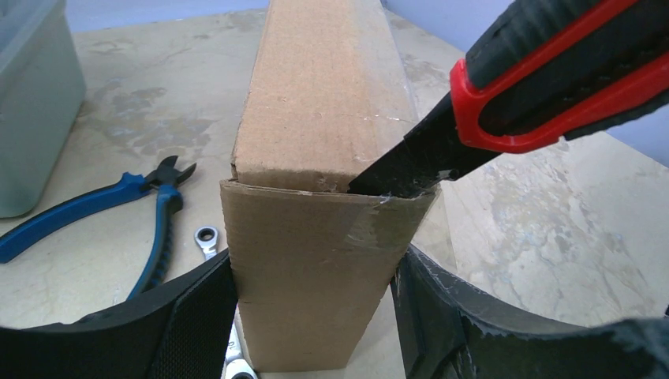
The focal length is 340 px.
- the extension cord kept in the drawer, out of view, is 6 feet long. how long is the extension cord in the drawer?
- 6 feet
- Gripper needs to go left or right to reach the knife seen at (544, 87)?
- Right.
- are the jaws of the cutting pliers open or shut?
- the jaws are slightly open.
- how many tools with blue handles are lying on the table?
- just one
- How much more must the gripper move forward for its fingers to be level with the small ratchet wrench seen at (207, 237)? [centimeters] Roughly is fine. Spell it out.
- Eight centimetres.
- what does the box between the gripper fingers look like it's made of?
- it looks like it's made of brown cardboard.
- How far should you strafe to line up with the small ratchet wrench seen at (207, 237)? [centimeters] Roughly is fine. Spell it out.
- Left: ten centimetres.
